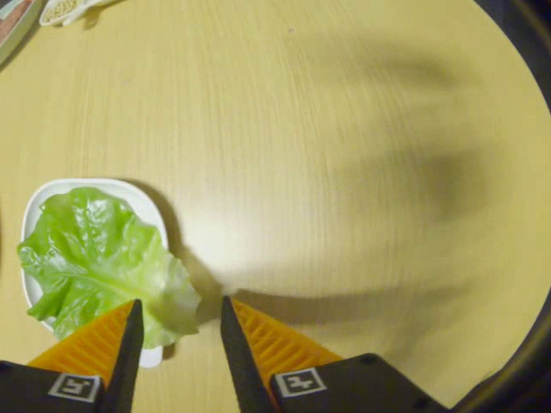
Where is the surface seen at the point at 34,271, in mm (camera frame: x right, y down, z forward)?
(-185, 65, 159)

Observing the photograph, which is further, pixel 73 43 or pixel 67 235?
pixel 73 43

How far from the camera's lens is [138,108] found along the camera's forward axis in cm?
19.2

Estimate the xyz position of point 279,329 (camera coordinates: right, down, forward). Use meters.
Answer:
(0.006, 0.065, 0.120)

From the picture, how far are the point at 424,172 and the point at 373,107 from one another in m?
0.063

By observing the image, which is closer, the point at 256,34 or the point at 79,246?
the point at 79,246

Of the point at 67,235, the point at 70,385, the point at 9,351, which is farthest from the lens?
the point at 9,351

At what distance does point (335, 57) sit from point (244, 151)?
113 mm

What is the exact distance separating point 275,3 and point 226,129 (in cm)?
15.4

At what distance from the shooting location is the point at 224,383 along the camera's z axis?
178 mm

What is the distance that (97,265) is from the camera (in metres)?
0.162

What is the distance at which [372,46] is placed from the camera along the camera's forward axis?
0.606 ft

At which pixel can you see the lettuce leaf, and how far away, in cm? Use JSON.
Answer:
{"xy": [100, 262], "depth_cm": 16.2}

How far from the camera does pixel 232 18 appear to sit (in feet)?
0.639

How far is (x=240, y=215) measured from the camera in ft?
0.603

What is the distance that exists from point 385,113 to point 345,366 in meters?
0.177

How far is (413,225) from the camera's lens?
0.587 ft

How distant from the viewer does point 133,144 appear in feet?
0.624
